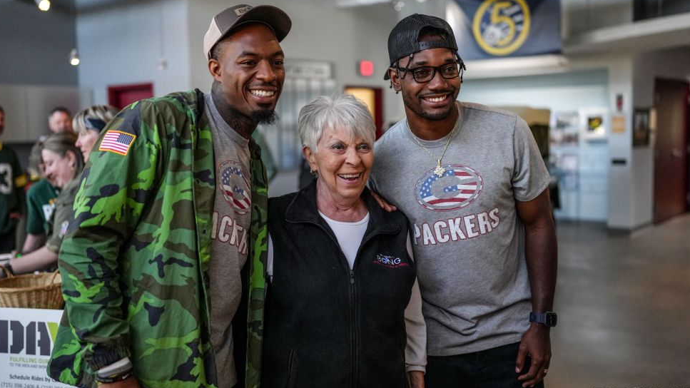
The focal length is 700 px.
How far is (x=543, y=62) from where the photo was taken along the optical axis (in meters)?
12.8

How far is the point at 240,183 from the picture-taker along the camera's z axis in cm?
194

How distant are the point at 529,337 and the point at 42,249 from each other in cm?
242

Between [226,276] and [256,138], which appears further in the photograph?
[256,138]

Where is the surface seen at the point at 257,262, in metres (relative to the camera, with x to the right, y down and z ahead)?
(-0.24, 0.19, 1.94)

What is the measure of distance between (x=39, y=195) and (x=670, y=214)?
12.5m

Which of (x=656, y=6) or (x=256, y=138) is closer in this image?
(x=256, y=138)

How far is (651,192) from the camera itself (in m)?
12.7

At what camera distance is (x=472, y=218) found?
2158mm

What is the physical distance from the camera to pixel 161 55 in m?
9.56

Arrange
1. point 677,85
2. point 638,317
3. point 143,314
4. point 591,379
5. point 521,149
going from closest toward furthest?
point 143,314 < point 521,149 < point 591,379 < point 638,317 < point 677,85

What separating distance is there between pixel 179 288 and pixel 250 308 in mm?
252

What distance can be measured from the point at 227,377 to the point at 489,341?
2.76 ft

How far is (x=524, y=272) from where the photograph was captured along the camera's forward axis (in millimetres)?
2314

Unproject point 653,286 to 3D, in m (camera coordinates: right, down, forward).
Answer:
(3.42, 1.02, 7.75)

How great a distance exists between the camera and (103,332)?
1.65 metres

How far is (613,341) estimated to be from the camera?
228 inches

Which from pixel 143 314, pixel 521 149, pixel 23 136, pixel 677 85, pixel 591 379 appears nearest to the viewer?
pixel 143 314

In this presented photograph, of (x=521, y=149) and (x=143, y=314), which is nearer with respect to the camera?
(x=143, y=314)

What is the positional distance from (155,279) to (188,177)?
10.4 inches

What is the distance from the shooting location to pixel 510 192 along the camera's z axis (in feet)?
7.28

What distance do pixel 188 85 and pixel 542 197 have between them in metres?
7.48

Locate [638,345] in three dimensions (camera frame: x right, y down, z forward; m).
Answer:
(2.38, 1.23, 5.69)
